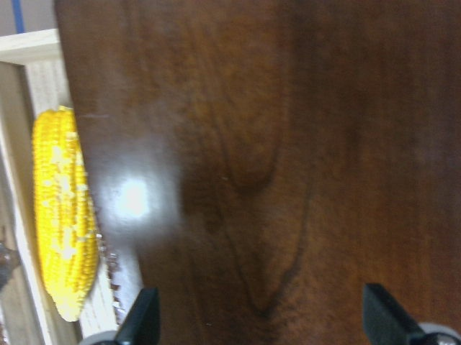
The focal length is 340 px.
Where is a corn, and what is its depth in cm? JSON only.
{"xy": [65, 215], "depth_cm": 25.0}
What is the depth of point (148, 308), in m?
0.126
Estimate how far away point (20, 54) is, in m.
0.260
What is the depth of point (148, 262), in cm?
22.8
